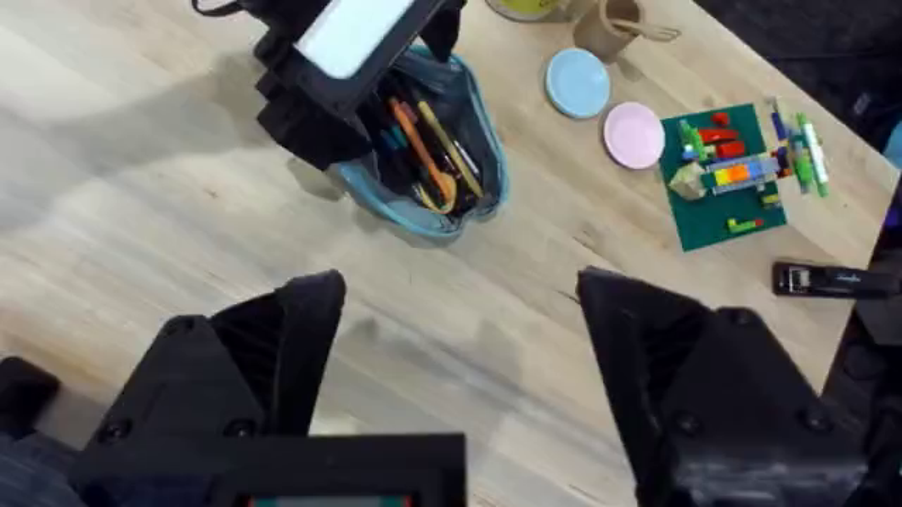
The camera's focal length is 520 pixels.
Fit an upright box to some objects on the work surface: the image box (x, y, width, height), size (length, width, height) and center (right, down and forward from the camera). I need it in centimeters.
1. light blue round lid: [545, 48, 65, 72]; [7.6, 7.5, 1.5]; [14.2, -19.2, 58.4] cm

